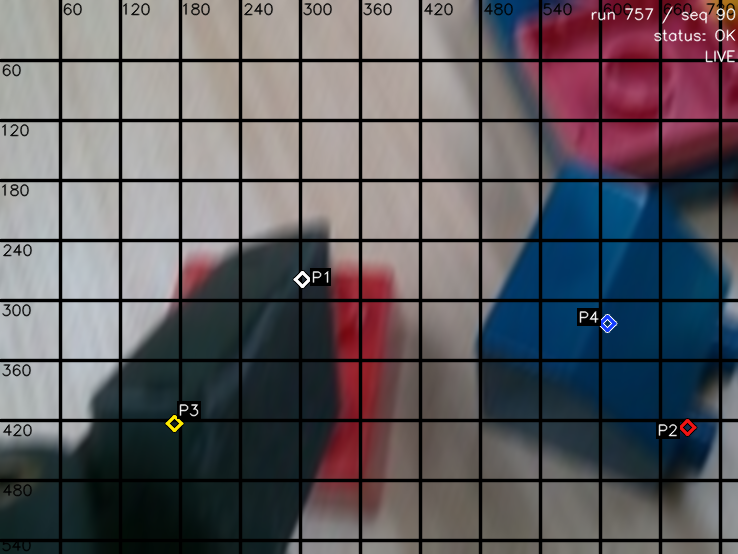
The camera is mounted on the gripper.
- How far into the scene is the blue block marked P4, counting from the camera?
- 11.1 cm
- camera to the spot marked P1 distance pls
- 9.0 cm
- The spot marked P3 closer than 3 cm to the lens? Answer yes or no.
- No
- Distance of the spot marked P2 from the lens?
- 12.0 cm
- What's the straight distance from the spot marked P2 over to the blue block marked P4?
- 2.3 cm
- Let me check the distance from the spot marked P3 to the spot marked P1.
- 2.5 cm
